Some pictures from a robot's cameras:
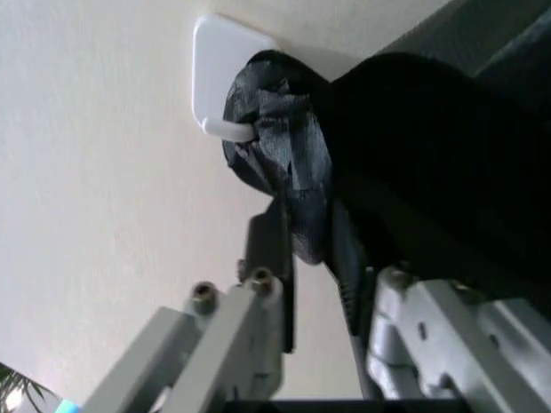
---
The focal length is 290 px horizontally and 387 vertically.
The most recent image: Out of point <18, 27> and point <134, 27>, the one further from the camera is point <18, 27>.
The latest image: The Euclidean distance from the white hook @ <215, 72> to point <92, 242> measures 21.1 centimetres.
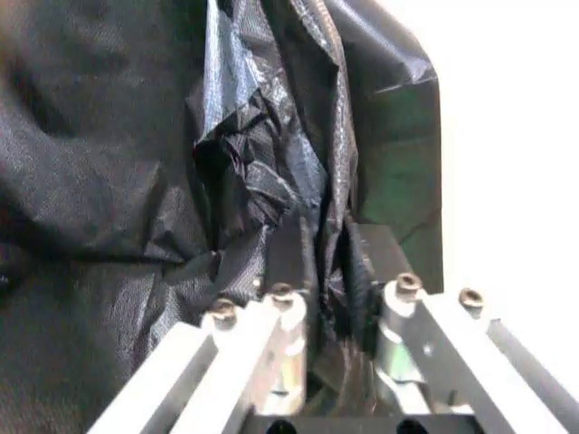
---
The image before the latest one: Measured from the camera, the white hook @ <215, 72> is 16.1 centimetres away.
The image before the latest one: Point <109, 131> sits 21.2 centimetres from the camera.
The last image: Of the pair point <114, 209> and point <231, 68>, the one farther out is point <114, 209>.
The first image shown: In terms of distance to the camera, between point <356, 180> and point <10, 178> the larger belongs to point <10, 178>.
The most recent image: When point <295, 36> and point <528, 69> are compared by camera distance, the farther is point <528, 69>.
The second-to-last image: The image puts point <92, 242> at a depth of 28.5 centimetres.
